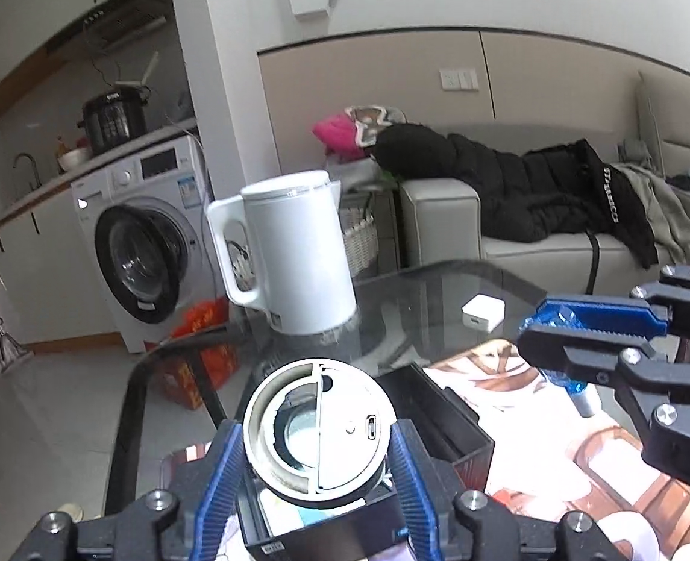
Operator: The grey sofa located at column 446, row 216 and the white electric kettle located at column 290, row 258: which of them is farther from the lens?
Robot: grey sofa
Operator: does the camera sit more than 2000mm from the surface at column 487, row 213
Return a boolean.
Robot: false
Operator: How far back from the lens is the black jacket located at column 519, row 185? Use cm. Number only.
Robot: 115
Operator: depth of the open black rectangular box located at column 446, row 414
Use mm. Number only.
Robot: 270
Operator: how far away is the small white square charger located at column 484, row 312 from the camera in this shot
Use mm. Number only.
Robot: 483
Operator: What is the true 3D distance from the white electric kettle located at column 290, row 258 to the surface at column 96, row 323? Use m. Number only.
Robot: 1.57
